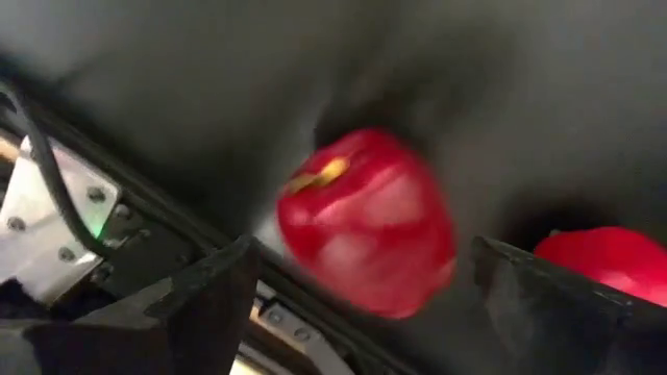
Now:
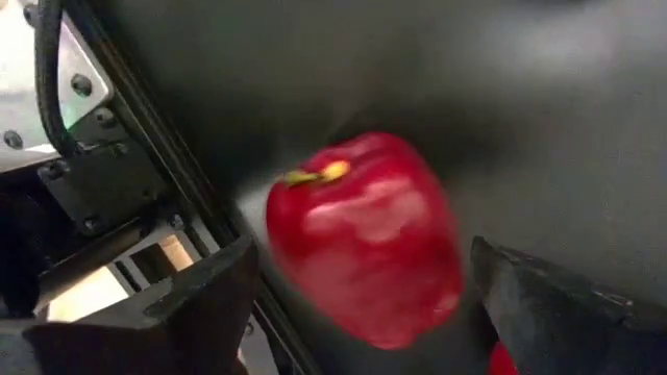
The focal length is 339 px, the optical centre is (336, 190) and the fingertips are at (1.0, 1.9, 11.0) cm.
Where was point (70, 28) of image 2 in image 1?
[67, 154]
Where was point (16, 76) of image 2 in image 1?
[46, 205]
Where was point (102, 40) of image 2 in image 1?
[97, 151]
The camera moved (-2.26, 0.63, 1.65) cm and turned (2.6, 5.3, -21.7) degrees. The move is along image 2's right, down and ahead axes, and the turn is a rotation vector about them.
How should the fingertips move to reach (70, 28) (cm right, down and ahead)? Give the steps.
Same point in image 1: (67, 154)
Lens distortion: small
Corrected for the turn = (67, 154) rotated by (-2.6, -5.3, 21.7) degrees = (49, 57)
Disparity in y = 57 - 28 = 29 px
Pixels from centre = 57 - 190 = -133 px
Depth = (focal length * move down - pixels from centre * move ahead) / disparity = (339 * 0.63 - (-133) * 1.65) / 29 = (213.57 - (-219.45)) / 29 = 433.02 / 29 = 14.9 cm
Right of the camera ~ -11.9 cm
Down from the camera ~ -7.2 cm
Offset = (right, down, depth) - fingertips = (-11.9, -7.2, 14.9) - (1.0, 1.9, 11.0) = (-12.9, -9.1, 3.9) cm
Between the fingers? no
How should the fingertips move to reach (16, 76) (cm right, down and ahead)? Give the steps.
Same point in image 1: (46, 205)
Lens distortion: small
Corrected for the turn = (46, 205) rotated by (-2.6, -5.3, 21.7) degrees = (3, 98)
Disparity in y = 98 - 76 = 22 px
Pixels from centre = 98 - 190 = -92 px
Depth = (focal length * move down - pixels from centre * move ahead) / disparity = (339 * 0.63 - (-92) * 1.65) / 22 = (213.57 - (-151.8)) / 22 = 365.37 / 22 = 16.6 cm
Right of the camera ~ -15.9 cm
Down from the camera ~ -5.7 cm
Offset = (right, down, depth) - fingertips = (-15.9, -5.7, 16.6) - (1.0, 1.9, 11.0) = (-16.9, -7.6, 5.6) cm
Between the fingers? no
